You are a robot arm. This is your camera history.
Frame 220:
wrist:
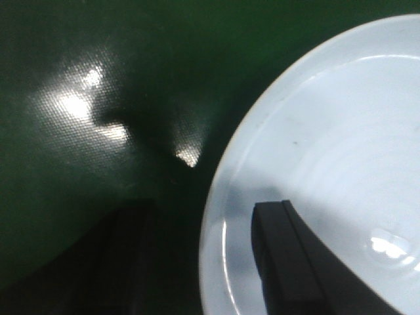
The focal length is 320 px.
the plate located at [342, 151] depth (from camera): 0.15 meters
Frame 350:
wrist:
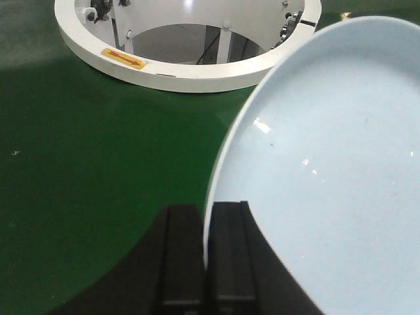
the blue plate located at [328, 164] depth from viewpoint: 0.16 meters
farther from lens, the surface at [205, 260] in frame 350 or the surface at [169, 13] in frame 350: The surface at [169, 13] in frame 350
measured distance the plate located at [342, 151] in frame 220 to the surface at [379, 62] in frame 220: 0.04 meters
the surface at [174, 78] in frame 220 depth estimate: 0.13 meters
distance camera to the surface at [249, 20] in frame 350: 1.00 meters
